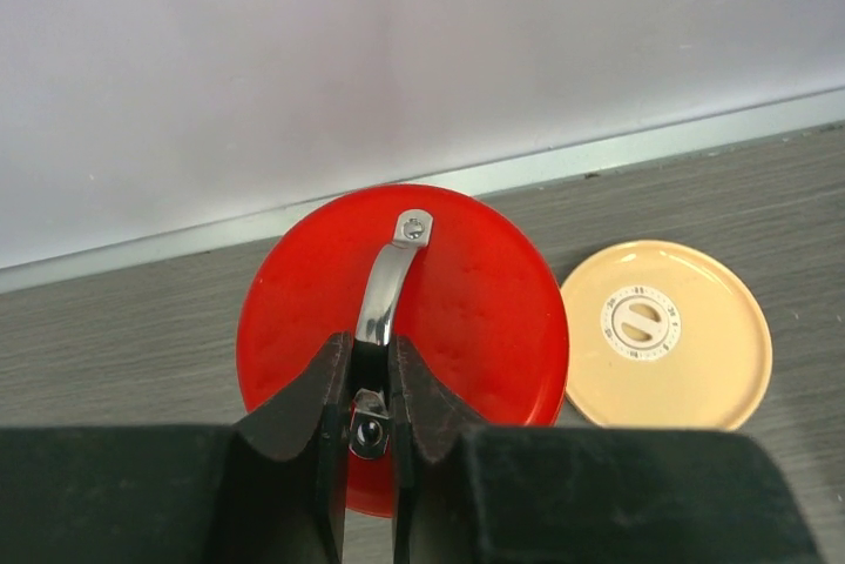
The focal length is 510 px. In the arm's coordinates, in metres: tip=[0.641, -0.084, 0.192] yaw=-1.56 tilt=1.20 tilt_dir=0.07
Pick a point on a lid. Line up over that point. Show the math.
Lid: at (480, 314)
Spot straight below the gripper: (367, 346)
Offset right in the picture ≈ 0.033 m
Offset up in the picture ≈ 0.008 m
Picture right, in the arm's axes = (cos(yaw), sin(yaw)) = (cos(-1.56), sin(-1.56)) = (0.011, -1.000)
Picture up, in the arm's axes = (-sin(yaw), cos(yaw)) = (1.000, 0.011)
Move = offset right · picture right + offset up · picture up = 0.033 · (0.011, -1.000) + 0.008 · (1.000, 0.011) = (0.008, -0.033) m
Target = tip + move = (0.641, -0.084) + (0.008, -0.033) = (0.649, -0.117) m
Distance to move = √(0.008² + (-0.033)²) = 0.034 m
Lined up before the move (within 0.02 m)? 0.034 ≥ 0.02, so no
